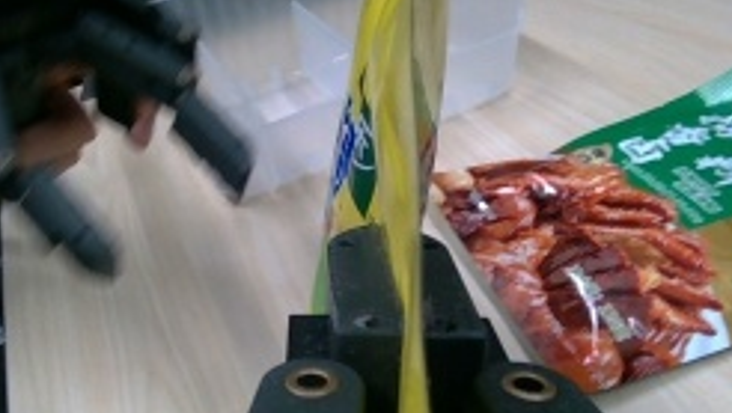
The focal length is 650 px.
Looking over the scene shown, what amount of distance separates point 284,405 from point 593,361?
23.3 centimetres

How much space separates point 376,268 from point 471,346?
2.1cm

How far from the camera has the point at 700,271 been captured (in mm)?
299

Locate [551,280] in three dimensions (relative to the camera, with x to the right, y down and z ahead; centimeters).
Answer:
(8.5, 3.5, 30.5)

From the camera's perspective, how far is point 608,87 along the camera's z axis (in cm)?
44.4

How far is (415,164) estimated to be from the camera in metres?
0.09

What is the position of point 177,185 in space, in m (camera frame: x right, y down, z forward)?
(-0.126, -0.014, 0.423)

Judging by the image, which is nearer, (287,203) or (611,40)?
(287,203)

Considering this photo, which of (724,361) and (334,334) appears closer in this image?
(334,334)

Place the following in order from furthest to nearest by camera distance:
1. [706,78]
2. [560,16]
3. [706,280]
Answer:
1. [560,16]
2. [706,78]
3. [706,280]

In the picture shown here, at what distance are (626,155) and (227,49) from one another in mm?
279

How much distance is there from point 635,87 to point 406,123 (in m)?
0.40

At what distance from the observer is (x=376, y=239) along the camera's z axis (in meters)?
0.10

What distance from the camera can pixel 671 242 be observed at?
0.31 metres

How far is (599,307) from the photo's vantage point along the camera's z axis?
0.950 ft

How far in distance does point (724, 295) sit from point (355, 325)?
26.6 cm

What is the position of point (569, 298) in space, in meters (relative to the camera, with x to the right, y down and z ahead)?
(0.091, 0.042, 0.296)

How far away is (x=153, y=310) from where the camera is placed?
334 mm

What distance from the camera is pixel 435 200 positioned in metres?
0.37

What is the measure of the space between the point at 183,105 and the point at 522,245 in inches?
7.08

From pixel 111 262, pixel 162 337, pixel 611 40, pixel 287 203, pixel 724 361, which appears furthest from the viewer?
pixel 611 40

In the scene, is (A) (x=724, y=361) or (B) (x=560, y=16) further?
(B) (x=560, y=16)

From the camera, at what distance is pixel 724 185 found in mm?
339
